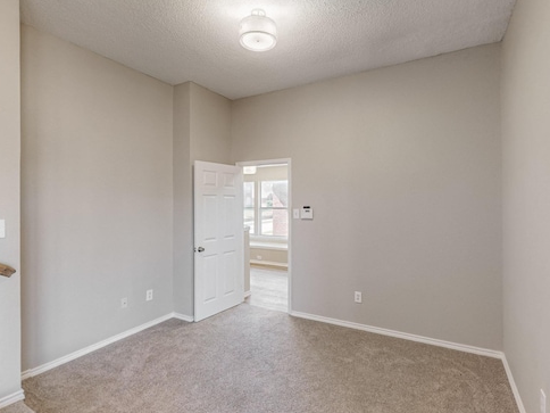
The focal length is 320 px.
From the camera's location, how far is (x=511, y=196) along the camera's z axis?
268 cm

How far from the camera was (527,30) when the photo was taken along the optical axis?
216cm

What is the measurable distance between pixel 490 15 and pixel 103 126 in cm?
349

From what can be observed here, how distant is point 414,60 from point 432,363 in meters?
2.92

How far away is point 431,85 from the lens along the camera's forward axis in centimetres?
336

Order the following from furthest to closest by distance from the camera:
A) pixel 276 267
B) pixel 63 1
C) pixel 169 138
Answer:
pixel 276 267 > pixel 169 138 > pixel 63 1

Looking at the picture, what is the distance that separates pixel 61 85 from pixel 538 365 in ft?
13.1

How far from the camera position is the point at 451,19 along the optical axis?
2699 mm

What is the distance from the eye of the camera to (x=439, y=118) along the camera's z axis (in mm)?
3328

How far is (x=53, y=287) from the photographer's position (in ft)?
8.75

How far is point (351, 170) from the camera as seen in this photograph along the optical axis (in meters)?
3.76

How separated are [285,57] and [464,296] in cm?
291

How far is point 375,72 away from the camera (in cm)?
363

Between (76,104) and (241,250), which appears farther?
(241,250)

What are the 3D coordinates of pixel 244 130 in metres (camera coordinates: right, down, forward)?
(-0.43, -1.06, 4.45)

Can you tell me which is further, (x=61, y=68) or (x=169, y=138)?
(x=169, y=138)

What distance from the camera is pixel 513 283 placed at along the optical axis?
2.66 m

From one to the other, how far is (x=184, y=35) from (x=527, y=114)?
263 centimetres

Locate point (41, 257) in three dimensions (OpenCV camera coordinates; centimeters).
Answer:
(-197, 43, 257)

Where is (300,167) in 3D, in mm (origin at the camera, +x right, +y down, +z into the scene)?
(305, -486, 4068)

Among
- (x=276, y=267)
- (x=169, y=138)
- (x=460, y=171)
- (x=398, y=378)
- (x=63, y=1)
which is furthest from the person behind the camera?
(x=276, y=267)

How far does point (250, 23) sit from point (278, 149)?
196 centimetres

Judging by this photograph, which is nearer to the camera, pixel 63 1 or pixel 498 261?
pixel 63 1
